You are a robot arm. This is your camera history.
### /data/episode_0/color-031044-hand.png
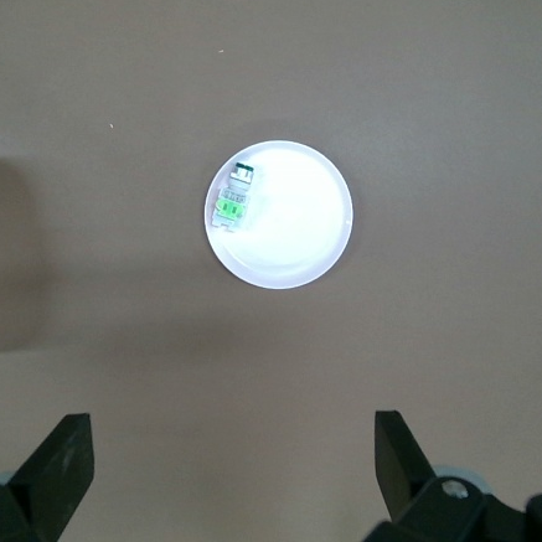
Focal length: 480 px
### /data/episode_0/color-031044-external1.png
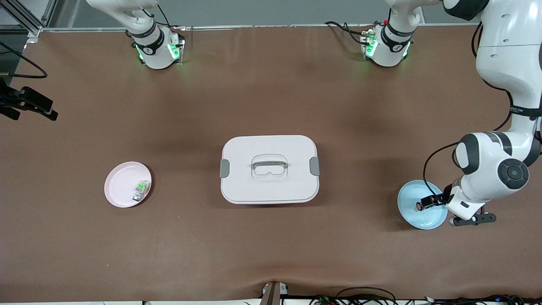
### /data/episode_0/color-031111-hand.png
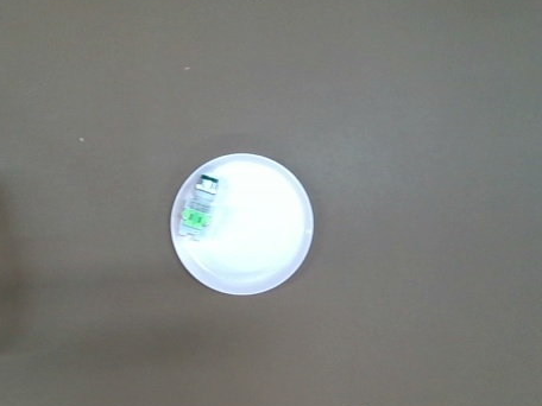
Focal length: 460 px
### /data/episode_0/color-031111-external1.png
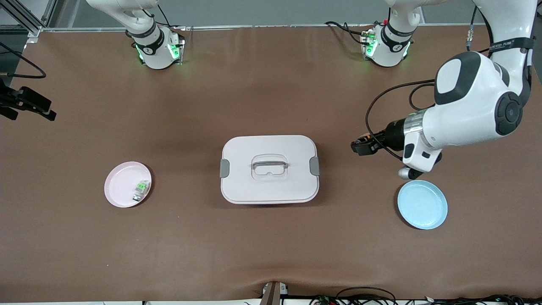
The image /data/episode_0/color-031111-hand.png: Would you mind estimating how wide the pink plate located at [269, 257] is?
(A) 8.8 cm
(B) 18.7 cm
(B)
